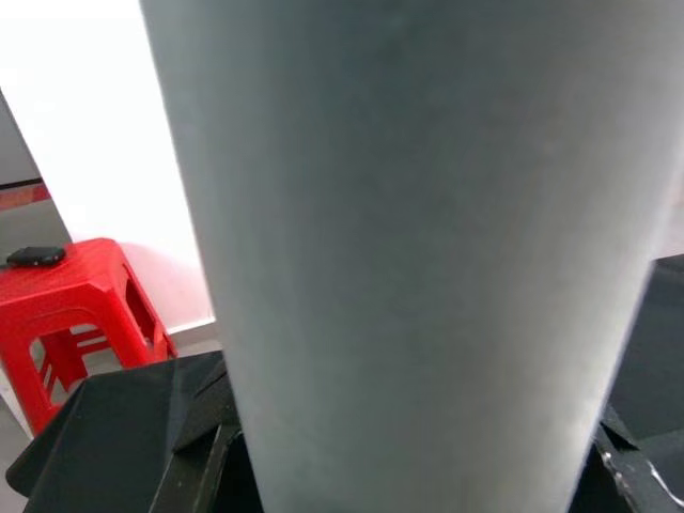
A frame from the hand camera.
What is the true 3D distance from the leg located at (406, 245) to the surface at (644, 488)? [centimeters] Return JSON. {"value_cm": 5.2}
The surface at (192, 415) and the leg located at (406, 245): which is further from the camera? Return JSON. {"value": "surface at (192, 415)"}
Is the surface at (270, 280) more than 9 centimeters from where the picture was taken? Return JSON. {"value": false}
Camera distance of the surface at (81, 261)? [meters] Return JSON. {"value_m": 1.003}
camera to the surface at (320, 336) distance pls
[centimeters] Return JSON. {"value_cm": 5.0}
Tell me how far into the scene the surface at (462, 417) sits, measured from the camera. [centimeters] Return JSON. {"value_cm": 5.2}
